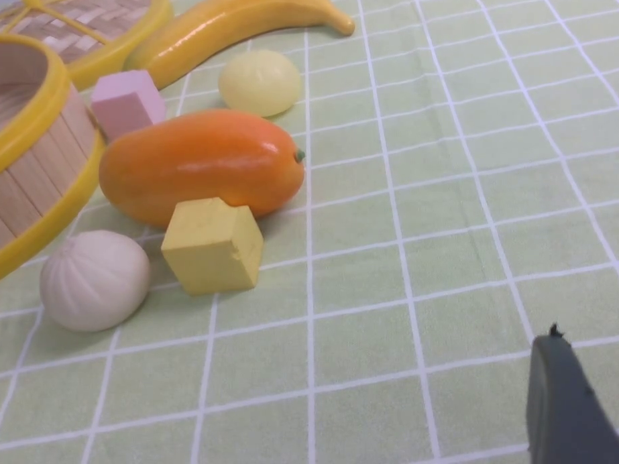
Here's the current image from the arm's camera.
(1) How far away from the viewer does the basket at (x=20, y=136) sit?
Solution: 13.7 inches
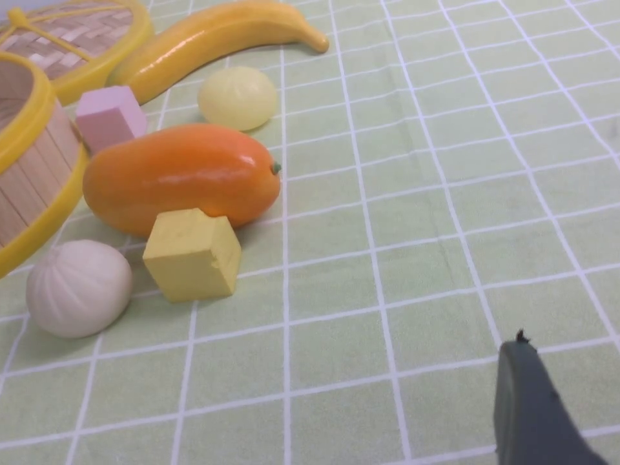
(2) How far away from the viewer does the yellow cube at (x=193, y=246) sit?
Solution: 11.8 inches
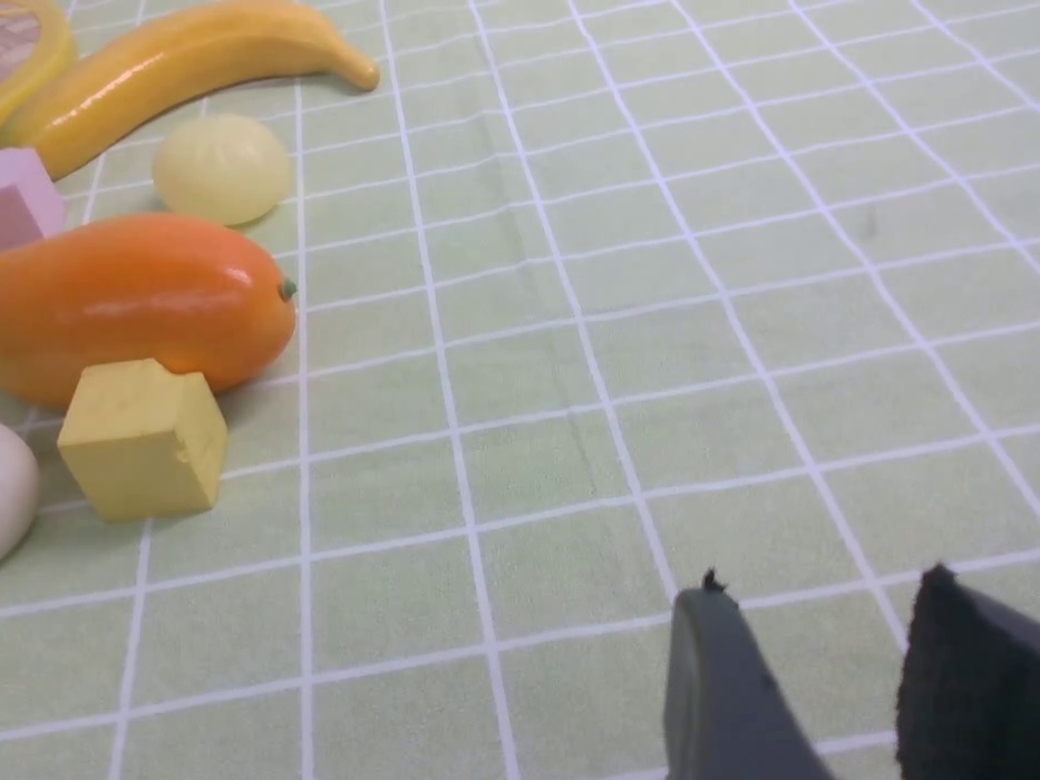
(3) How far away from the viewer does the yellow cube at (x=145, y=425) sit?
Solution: 11.8 inches
